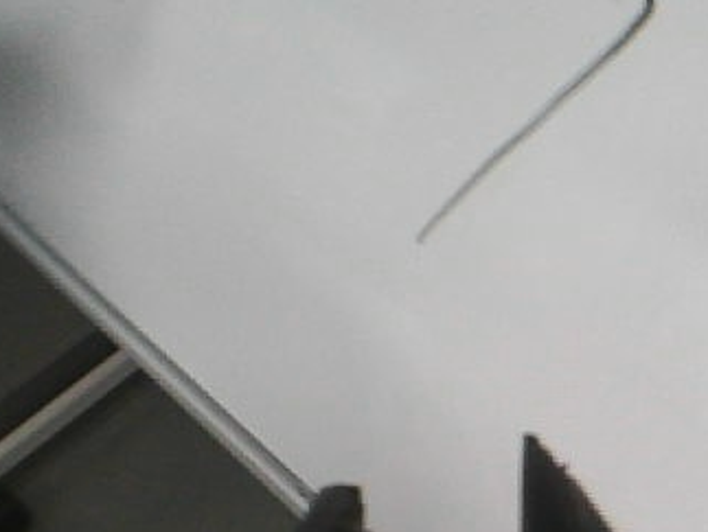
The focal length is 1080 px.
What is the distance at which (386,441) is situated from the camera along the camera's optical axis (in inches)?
18.51

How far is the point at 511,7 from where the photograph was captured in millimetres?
386

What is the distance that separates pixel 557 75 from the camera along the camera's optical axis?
0.378 m

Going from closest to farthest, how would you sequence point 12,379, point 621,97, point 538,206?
point 621,97 < point 538,206 < point 12,379

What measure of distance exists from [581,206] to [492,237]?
1.69 inches

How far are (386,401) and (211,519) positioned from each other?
0.883 meters

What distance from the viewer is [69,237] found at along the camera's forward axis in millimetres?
615

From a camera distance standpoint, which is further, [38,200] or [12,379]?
[12,379]

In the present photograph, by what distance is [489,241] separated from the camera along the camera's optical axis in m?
0.412

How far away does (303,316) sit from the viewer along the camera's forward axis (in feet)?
1.620

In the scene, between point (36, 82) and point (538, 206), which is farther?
point (36, 82)

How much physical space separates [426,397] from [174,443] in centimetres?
96.3

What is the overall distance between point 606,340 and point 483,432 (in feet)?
0.242

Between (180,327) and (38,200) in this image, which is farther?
(38,200)

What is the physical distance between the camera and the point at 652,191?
35.9cm

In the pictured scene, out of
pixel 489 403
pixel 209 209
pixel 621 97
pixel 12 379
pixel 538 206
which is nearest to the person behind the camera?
pixel 621 97

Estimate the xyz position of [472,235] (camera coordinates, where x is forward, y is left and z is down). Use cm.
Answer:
(41.7, -4.6, -1.2)

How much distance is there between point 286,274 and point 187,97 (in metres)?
0.100

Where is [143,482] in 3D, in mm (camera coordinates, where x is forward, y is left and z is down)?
(1340, 255, 264)

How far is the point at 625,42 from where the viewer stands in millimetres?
357

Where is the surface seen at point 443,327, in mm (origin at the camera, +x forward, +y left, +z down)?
(437, -37, 25)

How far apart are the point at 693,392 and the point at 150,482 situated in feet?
3.493

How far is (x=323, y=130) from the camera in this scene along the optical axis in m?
0.463
